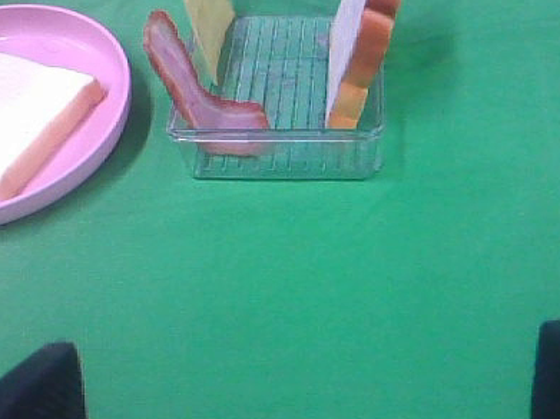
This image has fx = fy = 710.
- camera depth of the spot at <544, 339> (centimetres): 11
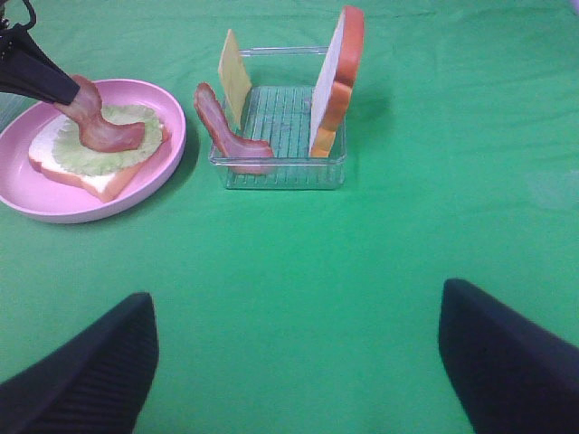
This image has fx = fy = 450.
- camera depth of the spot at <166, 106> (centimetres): 53
